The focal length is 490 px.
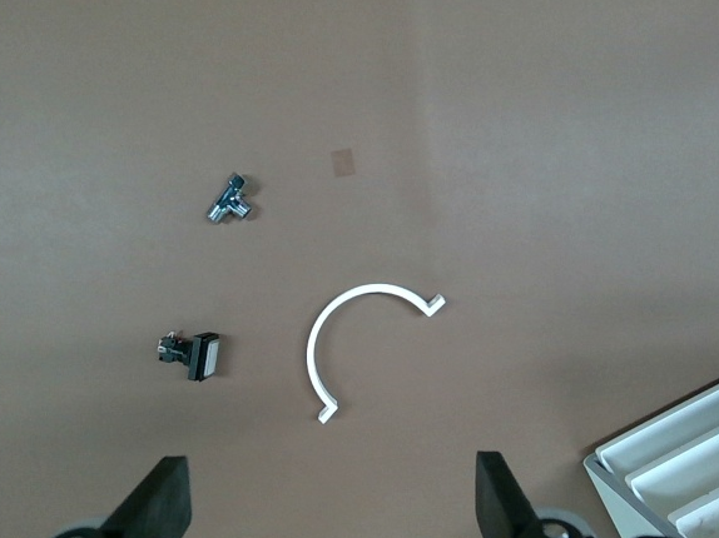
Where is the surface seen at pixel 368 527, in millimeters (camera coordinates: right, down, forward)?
(11, 312, 576)

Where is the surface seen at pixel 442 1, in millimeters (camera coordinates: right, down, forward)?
(94, -302, 551)

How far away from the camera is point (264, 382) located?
563 mm

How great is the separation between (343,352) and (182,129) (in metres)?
0.311

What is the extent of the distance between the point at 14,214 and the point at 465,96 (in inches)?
20.66

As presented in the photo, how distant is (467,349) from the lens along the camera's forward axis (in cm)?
57.0

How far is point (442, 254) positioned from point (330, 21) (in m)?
0.291

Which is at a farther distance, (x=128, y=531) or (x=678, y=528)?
(x=678, y=528)

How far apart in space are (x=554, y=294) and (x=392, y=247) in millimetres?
201

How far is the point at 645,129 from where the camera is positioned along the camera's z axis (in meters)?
0.566

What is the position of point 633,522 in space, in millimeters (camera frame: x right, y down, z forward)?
(286, 265, 493)

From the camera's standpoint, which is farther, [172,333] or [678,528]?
[172,333]

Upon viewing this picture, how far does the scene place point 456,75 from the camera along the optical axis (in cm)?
55.5

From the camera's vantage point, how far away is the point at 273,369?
56.3 cm

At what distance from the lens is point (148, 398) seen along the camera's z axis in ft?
1.832

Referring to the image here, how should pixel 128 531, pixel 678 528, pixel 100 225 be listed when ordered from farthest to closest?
pixel 100 225, pixel 678 528, pixel 128 531

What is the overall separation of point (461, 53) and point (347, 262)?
27.1cm

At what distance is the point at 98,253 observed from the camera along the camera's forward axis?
1.802 ft

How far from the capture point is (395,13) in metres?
0.550

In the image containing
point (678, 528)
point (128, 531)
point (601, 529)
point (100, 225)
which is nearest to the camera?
point (128, 531)

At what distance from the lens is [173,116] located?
21.49 inches

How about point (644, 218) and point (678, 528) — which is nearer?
point (678, 528)

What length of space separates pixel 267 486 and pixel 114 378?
21.7 centimetres
